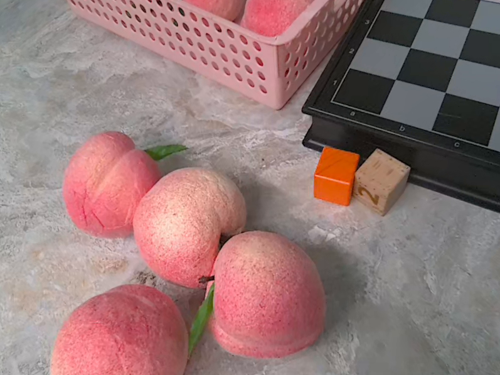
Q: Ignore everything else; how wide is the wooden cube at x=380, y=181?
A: 3 cm
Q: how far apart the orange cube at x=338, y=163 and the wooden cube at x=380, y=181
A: 3 cm
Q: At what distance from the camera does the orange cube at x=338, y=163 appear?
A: 33 cm
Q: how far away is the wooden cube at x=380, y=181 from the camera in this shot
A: 31 cm
